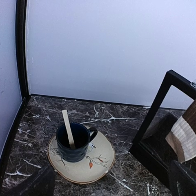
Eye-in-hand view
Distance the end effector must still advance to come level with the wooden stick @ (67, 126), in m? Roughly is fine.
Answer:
Approx. 0.24 metres.
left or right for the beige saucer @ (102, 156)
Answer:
Left.
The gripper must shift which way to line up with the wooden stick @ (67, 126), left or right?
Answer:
Left.
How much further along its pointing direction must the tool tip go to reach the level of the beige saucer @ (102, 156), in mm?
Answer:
Approx. 236 millimetres.
